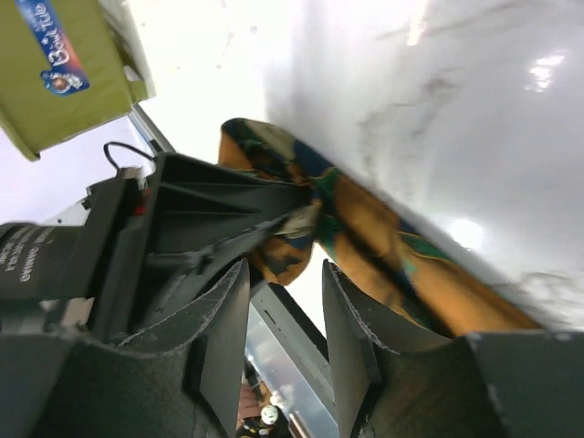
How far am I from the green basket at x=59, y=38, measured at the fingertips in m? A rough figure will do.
0.40 m from the fingertips.
